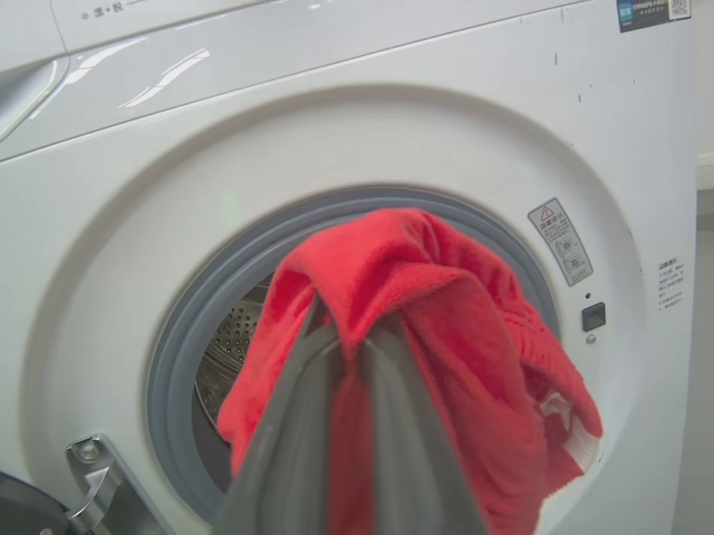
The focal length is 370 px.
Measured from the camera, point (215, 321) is 10.0 inches away.
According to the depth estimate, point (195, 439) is 11.1 inches from the camera.
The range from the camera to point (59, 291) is 8.5 inches.
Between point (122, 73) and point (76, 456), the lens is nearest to point (122, 73).
